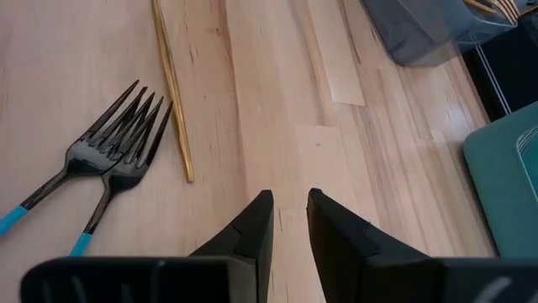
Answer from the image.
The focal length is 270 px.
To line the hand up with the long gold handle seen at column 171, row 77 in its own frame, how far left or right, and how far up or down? In the end effector's frame, pointing the fingers straight at the long gold handle seen at column 171, row 77 calls for a shift of 74 millimeters to the left and 40 millimeters up.
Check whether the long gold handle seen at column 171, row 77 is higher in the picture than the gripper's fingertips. Yes.
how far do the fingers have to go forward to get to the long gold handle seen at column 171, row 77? Along the gripper's pointing direction, the long gold handle seen at column 171, row 77 lies ahead of the fingertips by 88 millimeters.
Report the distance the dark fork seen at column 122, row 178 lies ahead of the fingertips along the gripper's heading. Along the tool axis, the dark fork seen at column 122, row 178 sits beyond the tool tip by 33 millimeters.
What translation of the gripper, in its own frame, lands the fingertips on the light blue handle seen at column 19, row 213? Your fingertips get to the light blue handle seen at column 19, row 213 if you move the hand 118 millimeters to the left, 9 millimeters down and 4 millimeters forward.
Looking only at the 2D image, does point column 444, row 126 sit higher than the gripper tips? Yes.
